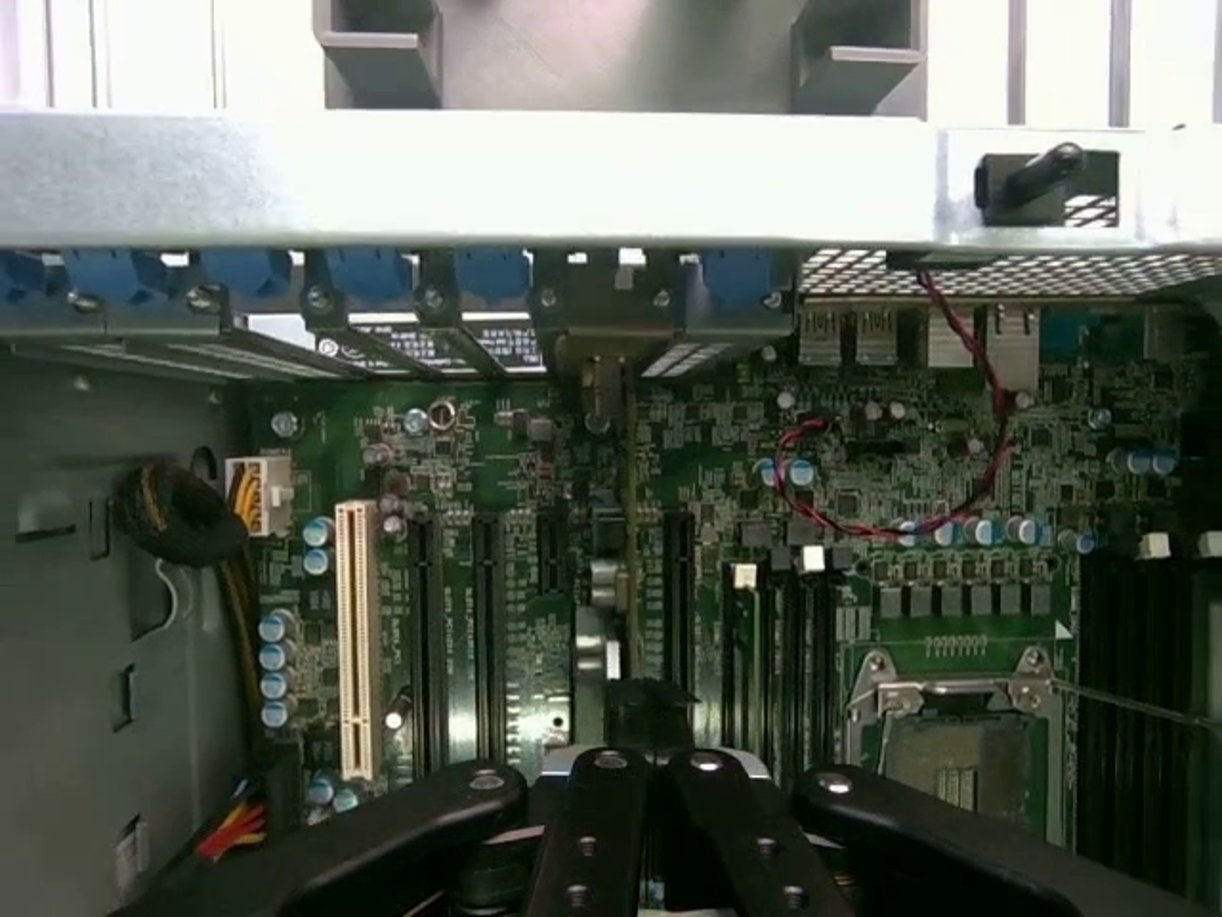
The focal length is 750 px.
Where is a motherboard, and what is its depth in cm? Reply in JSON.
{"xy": [485, 535], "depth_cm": 24.3}
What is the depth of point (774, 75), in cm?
26.4
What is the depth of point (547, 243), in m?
0.095
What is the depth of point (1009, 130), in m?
0.098
